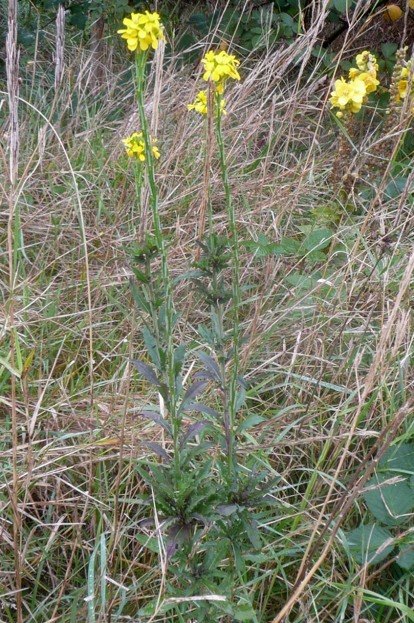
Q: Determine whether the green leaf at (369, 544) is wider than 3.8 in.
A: No
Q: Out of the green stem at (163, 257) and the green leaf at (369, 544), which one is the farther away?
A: The green leaf
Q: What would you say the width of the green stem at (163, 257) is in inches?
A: 0.2 in
